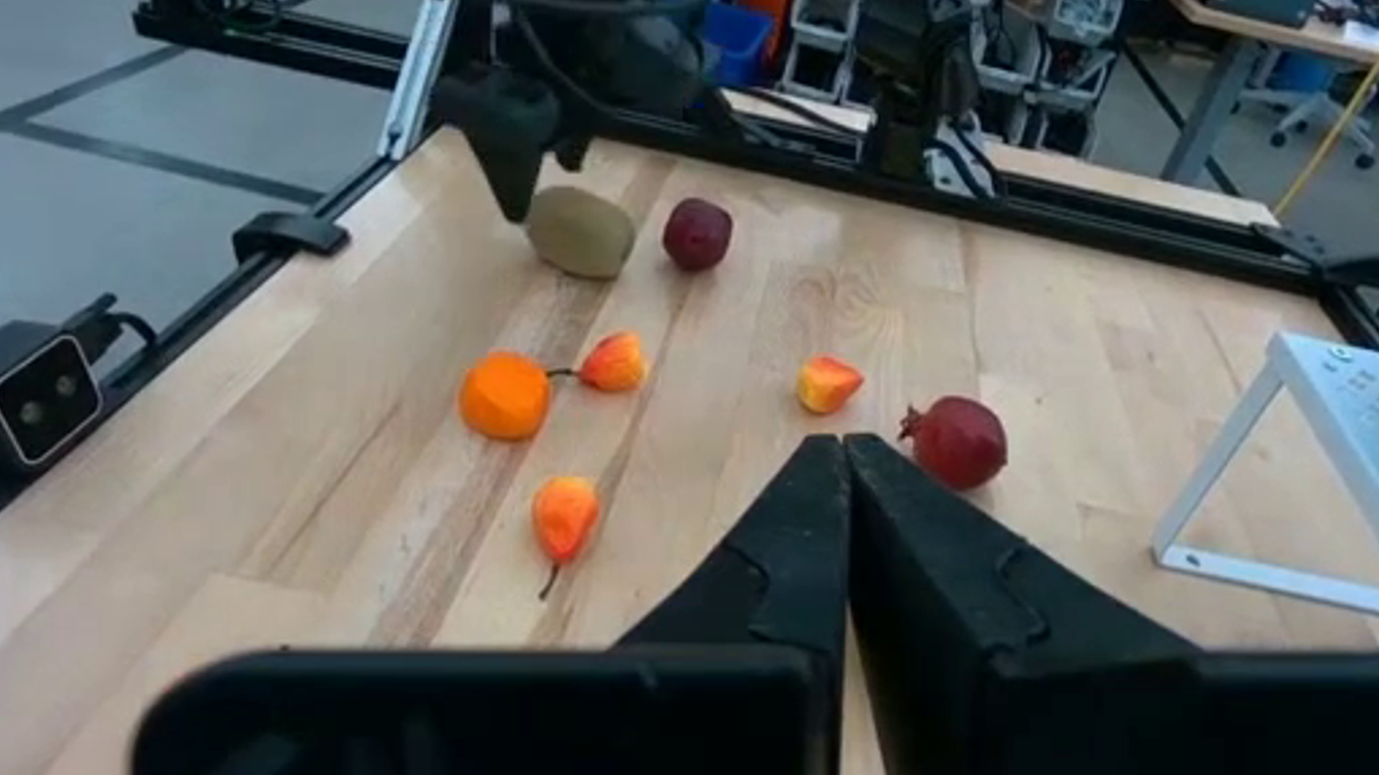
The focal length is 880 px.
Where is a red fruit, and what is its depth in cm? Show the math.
Location: (955, 434)
Opposite edges: (934, 405), (983, 480)
Size in pixels = sqrt((983 - 934)**2 + (480 - 405)**2) = 90 px
True size ~ 4.4 cm
Distance = focal length * true size / size in pixels = 880 * 4.4 / 90 = 43.0 cm
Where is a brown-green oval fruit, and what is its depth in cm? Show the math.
Location: (575, 223)
Opposite edges: (561, 266), (596, 196)
Size in pixels = sqrt((596 - 561)**2 + (266 - 196)**2) = 78 px
True size ~ 4.9 cm
Distance = focal length * true size / size in pixels = 880 * 4.9 / 78 = 55.3 cm
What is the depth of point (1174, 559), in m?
0.443
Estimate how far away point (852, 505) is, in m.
0.085
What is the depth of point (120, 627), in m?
0.320
